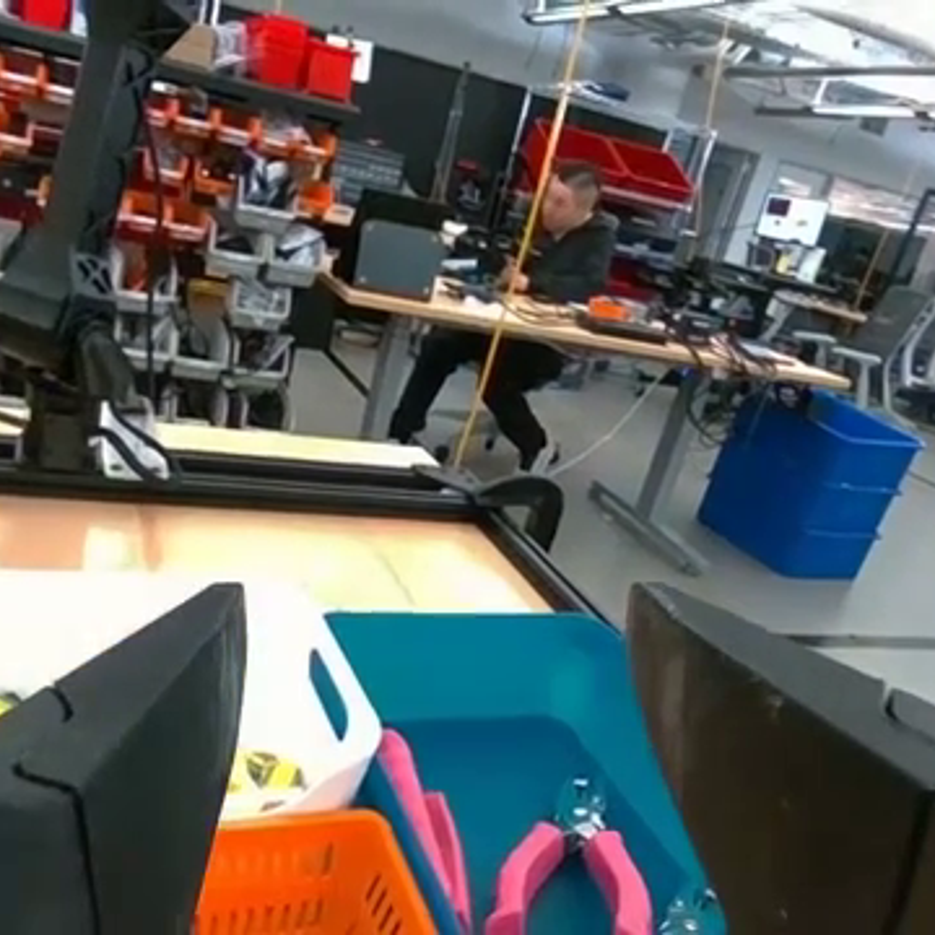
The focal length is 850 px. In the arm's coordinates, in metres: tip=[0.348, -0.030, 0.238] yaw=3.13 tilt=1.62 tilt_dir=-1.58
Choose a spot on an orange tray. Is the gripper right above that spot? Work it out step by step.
Orange tray: at (307, 873)
Spot straight below the gripper: below the image
Error right in the image ≈ 0.009 m
Error up in the image ≈ 0.160 m
Image right, in the arm's axes = (cos(yaw), sin(yaw)) = (cos(3.13), sin(3.13)) = (-1.000, 0.012)
Image up, in the arm's axes = (-sin(yaw), cos(yaw)) = (-0.012, -1.000)
Move = error right × image right + error up × image up = 0.009 × (-1.000, 0.012) + 0.160 × (-0.012, -1.000) = (-0.011, -0.160) m
Goal = tip + move = (0.348, -0.030) + (-0.011, -0.160) = (0.337, -0.190) m
Distance to move = √((-0.011)² + (-0.160)²) = 0.160 m
Lined up (within 0.02 m)? 0.160 ≥ 0.02, so no
